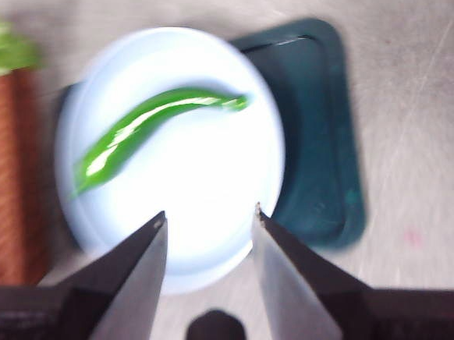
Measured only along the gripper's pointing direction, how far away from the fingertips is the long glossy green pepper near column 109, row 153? 164 mm
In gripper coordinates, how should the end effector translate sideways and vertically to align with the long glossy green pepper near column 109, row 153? Left: 83 mm and down: 33 mm
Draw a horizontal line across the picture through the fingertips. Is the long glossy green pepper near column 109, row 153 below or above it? Above
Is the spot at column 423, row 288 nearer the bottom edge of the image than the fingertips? Yes
